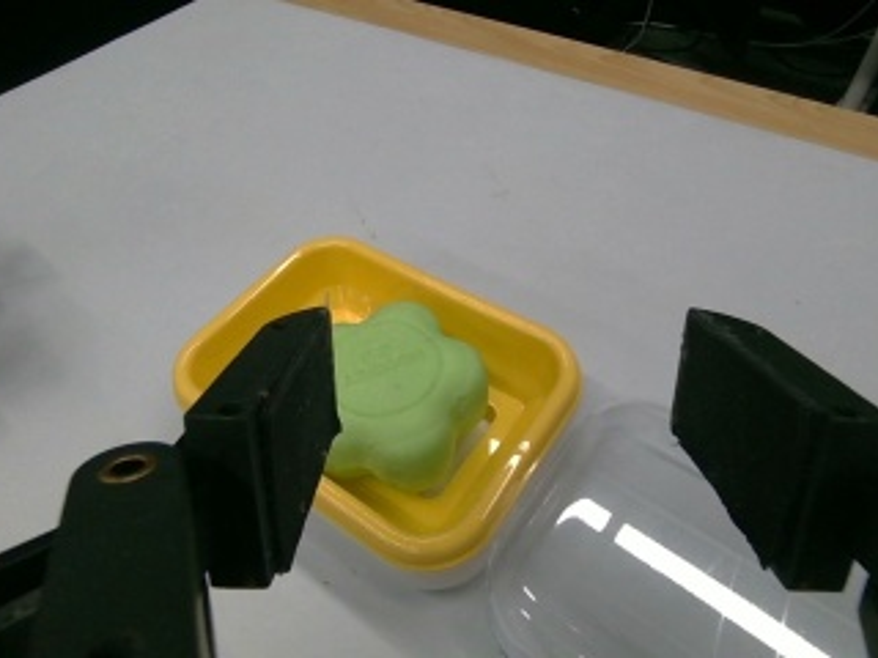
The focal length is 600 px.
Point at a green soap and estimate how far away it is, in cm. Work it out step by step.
Pixel: (410, 374)
Edge pixels: (404, 489), (413, 303)
Apparent size = √((413 - 404)² + (489 - 303)²) = 186 px
Physical size ≈ 6.4 cm
Distance = focal length · physical size / apparent size = 600 · 6.4 / 186 = 20.6 cm
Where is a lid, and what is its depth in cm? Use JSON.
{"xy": [632, 577], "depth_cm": 18.8}
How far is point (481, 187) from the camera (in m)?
0.316
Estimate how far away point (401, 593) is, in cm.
19.1
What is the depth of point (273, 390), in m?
0.075
